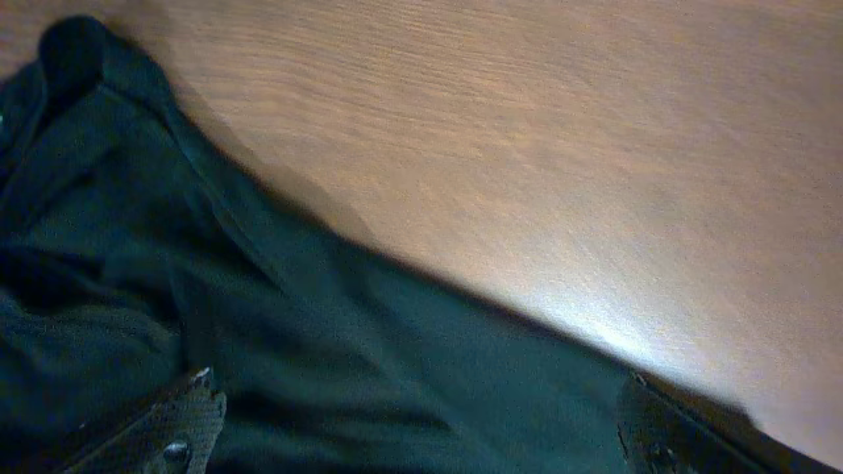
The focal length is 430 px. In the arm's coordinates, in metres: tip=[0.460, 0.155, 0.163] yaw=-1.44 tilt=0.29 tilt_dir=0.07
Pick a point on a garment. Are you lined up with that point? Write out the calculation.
Garment: at (167, 277)
Going straight down, the gripper lands at: (414, 254)
Offset right in the image ≈ -0.152 m
Offset up in the image ≈ -0.014 m
Image right, in the arm's axes = (cos(yaw), sin(yaw)) = (cos(-1.44), sin(-1.44)) = (0.130, -0.991)
Image up, in the arm's axes = (-sin(yaw), cos(yaw)) = (0.991, 0.130)
Move = offset right × image right + offset up × image up = -0.152 × (0.130, -0.991) + (-0.014) × (0.991, 0.130) = (-0.034, 0.149) m
Target = tip + move = (0.460, 0.155) + (-0.034, 0.149) = (0.426, 0.304) m
Distance to move = √((-0.034)² + 0.149²) = 0.153 m
Lined up (within 0.02 m)? 0.153 ≥ 0.02, so no
